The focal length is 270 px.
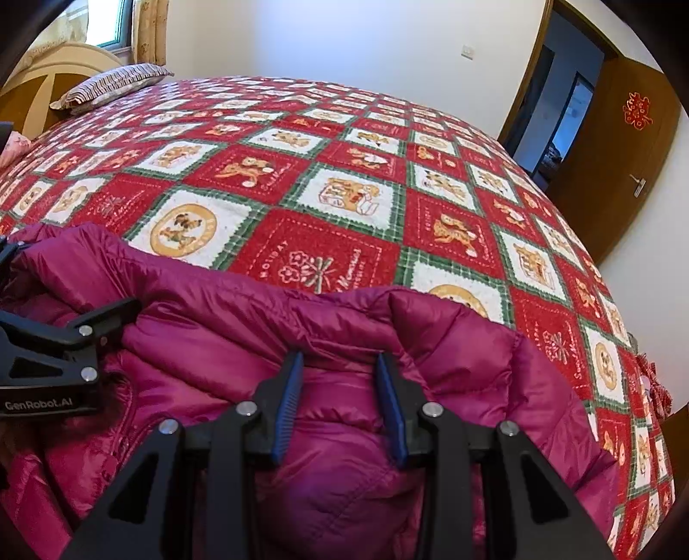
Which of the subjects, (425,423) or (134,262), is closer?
(425,423)

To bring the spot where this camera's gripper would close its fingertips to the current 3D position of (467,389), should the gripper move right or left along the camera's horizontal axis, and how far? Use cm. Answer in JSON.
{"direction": "right", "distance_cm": 5.8}

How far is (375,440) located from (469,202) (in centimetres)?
26.8

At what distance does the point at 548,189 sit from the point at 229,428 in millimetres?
2854

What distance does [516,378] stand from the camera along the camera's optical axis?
0.323ft

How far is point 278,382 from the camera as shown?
9.2 centimetres

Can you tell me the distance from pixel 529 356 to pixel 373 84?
6.299ft

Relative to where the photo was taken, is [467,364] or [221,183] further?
[221,183]

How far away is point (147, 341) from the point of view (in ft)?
0.322

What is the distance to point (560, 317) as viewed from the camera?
16.9cm

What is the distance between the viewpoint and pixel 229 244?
0.155 m

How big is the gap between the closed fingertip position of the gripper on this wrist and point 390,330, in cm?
3.3

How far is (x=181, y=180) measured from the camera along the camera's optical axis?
0.617 feet

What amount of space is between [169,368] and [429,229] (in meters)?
0.203

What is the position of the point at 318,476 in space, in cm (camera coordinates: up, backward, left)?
(-6.5, -7.7, 0.6)

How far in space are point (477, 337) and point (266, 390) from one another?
9.4 centimetres

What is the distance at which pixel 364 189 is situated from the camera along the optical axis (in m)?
0.223

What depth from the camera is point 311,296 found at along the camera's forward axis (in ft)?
0.423

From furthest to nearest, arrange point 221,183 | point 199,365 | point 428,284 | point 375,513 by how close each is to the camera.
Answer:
1. point 221,183
2. point 428,284
3. point 199,365
4. point 375,513

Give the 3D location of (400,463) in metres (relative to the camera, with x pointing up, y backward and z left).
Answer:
(-0.050, -0.065, -0.019)

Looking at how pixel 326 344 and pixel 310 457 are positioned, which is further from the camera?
pixel 326 344

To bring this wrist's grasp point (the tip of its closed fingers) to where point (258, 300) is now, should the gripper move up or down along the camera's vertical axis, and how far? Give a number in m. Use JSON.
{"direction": "up", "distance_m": 0.033}

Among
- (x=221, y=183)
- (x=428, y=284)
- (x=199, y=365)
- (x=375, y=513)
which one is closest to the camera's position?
(x=375, y=513)

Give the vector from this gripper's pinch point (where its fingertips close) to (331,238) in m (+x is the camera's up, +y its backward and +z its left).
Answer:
(0.073, -0.044, 0.004)

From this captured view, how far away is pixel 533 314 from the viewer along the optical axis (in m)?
0.164

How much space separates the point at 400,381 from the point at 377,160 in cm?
26.6

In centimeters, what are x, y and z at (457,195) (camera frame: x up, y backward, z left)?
(11.2, -26.4, -13.9)
